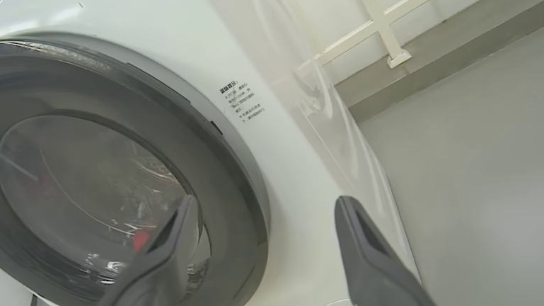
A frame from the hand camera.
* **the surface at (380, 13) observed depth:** 122.3cm.
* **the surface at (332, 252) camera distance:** 48.4cm.
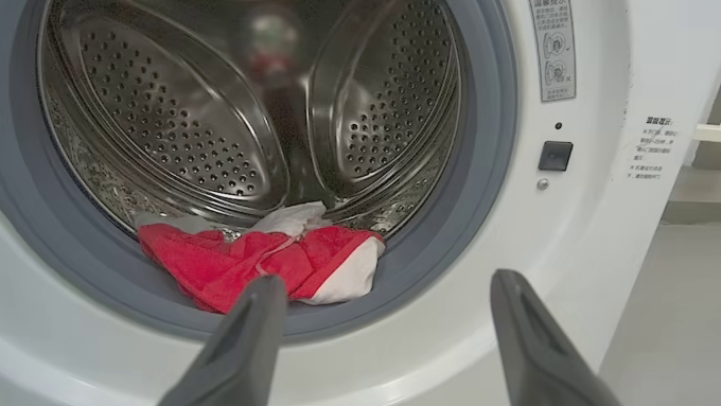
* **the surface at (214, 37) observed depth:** 65.2cm.
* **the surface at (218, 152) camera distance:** 72.5cm.
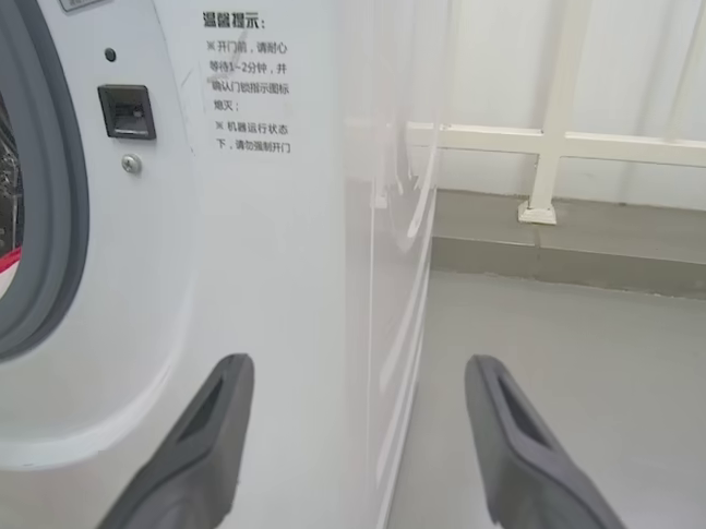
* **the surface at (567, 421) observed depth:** 72.8cm.
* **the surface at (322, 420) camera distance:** 26.5cm.
